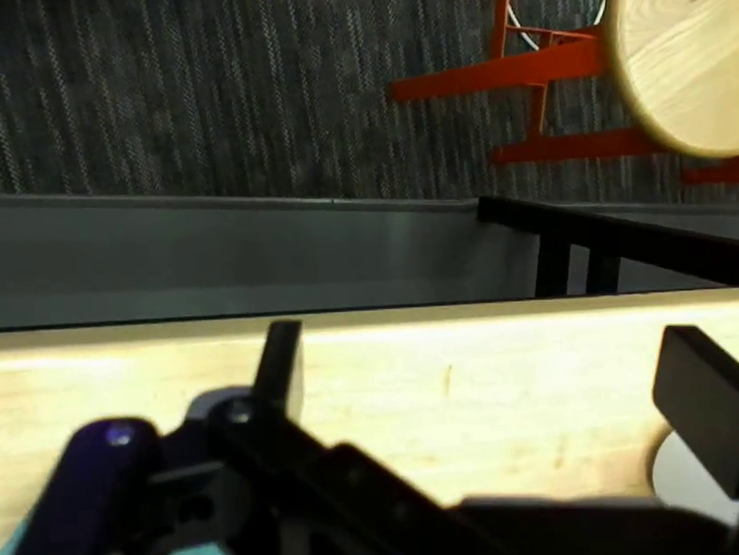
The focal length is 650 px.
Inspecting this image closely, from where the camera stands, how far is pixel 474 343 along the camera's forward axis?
0.40m

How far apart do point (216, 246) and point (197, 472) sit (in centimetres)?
122.7

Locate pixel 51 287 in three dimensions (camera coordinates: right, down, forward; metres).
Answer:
(-0.604, 0.019, 1.228)

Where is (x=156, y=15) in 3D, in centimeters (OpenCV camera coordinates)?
(-39.3, -48.4, 119.7)

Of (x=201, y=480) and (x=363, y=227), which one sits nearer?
(x=201, y=480)

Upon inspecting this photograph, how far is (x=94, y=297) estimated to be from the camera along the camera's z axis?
4.117ft

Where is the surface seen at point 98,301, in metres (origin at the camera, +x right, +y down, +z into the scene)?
(-0.525, 0.047, 1.259)

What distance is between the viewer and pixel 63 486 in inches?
3.66

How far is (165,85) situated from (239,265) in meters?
0.37

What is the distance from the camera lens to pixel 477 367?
0.40 m

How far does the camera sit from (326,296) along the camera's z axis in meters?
1.39

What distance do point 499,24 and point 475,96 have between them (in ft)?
0.54

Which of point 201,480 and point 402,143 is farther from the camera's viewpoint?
point 402,143

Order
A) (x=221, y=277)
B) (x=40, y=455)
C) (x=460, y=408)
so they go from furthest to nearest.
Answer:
(x=221, y=277)
(x=460, y=408)
(x=40, y=455)

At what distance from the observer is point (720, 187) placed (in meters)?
1.63

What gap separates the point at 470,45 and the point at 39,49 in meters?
0.84

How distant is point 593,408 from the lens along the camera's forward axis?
17.05 inches

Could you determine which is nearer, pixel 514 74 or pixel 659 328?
pixel 659 328

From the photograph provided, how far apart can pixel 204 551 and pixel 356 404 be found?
11.4 centimetres

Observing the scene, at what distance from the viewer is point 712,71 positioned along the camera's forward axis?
0.77 meters

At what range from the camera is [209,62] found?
4.066 feet

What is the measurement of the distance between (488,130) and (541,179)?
0.569 feet

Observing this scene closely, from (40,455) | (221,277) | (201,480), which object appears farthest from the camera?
(221,277)
